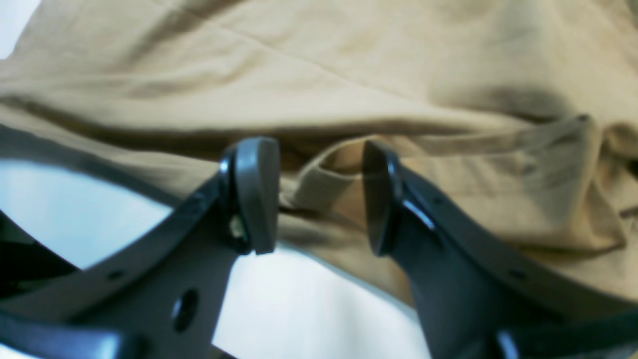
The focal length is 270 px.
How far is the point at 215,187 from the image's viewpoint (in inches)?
3.46

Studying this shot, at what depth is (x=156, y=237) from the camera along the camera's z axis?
0.217 feet

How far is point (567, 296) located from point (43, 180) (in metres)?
0.341

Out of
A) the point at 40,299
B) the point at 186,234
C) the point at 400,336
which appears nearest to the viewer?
the point at 40,299

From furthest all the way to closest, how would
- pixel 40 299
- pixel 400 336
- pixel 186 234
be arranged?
pixel 400 336 → pixel 186 234 → pixel 40 299

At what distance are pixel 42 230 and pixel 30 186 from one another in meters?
0.042

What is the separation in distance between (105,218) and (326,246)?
18.6cm

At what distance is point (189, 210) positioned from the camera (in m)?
0.077

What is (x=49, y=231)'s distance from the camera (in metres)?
0.228

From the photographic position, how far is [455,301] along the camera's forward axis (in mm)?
64

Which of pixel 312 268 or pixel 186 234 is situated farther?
pixel 312 268

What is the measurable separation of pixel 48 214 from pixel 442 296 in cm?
30.8

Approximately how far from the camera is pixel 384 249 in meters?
0.096

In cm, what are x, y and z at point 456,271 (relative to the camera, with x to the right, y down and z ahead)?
(3.2, 2.1, 6.3)

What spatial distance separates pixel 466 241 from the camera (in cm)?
6.3

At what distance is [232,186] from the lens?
0.285ft

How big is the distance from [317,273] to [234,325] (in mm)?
67

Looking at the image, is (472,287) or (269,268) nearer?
(472,287)

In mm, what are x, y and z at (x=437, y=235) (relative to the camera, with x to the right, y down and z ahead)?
(30, 14, 69)

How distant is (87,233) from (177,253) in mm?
221

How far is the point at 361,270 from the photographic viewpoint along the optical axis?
16.3 centimetres

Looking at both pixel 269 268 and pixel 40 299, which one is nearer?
pixel 40 299

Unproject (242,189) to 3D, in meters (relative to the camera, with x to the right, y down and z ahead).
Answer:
(-0.024, 0.003, 0.085)
